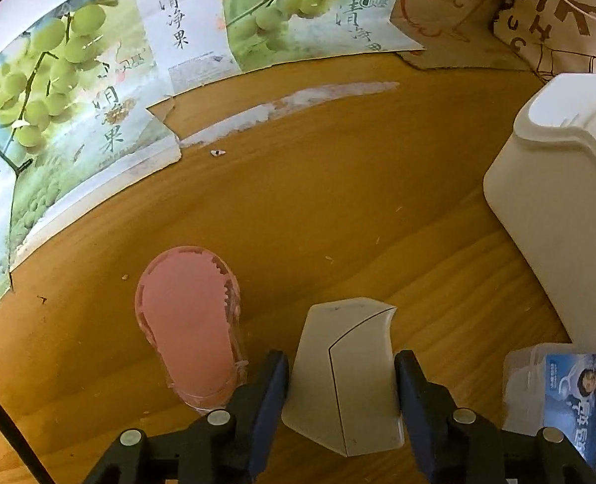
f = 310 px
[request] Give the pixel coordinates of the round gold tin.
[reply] I can't tell, because I don't see any round gold tin.
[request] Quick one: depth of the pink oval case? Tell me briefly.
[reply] Along the camera's viewing axis, the pink oval case is 11.5 cm out.
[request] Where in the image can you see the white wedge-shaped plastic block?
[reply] (346, 375)
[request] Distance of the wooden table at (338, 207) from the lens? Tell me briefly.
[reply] The z-distance from the camera to the wooden table at (338, 207) is 15.4 cm.
